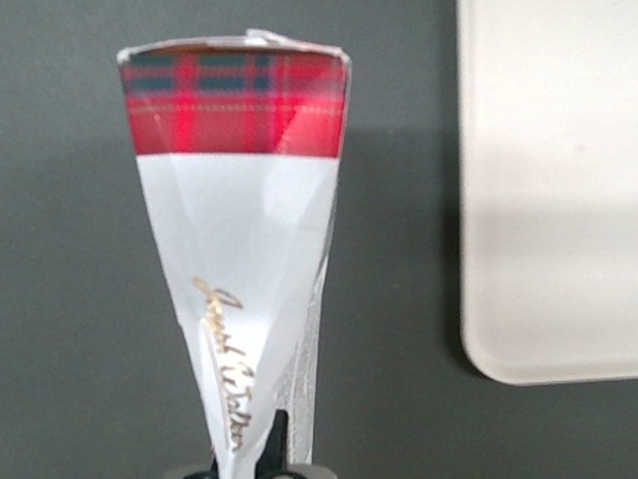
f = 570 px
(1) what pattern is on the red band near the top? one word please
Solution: plaid
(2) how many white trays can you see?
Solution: just one
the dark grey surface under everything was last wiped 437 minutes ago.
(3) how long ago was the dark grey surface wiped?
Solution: it was last wiped 437 minutes ago.
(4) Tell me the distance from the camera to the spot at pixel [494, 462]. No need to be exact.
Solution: About 369 millimeters
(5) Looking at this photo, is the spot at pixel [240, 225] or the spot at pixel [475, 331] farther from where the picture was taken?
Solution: The spot at pixel [475, 331]
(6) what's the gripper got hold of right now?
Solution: it's holding a crumpled white and red package with gold writing on it.
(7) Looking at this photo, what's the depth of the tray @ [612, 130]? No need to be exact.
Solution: About 326 millimeters
